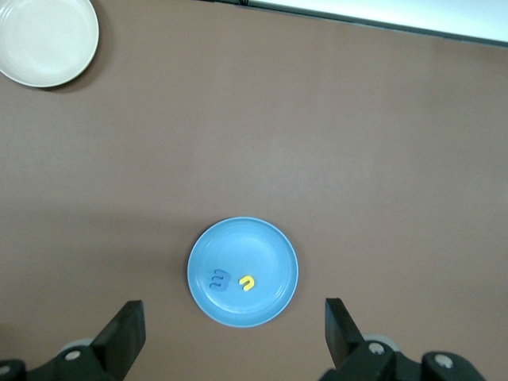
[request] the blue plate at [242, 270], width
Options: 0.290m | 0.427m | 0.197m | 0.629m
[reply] 0.197m
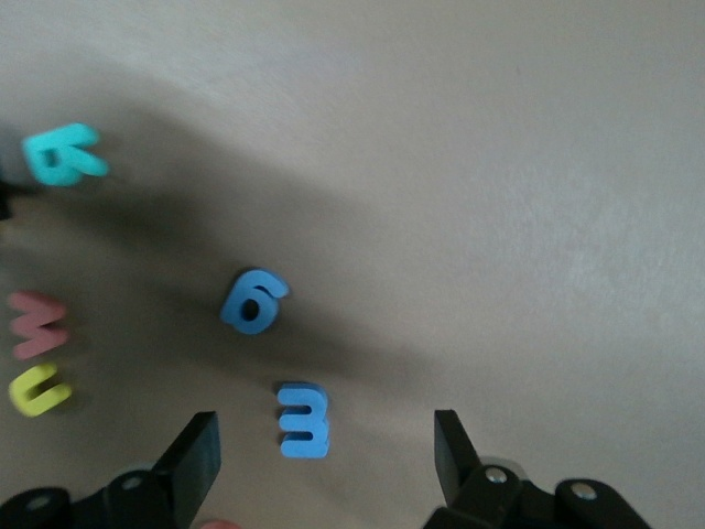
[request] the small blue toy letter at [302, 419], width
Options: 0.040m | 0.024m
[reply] 0.024m
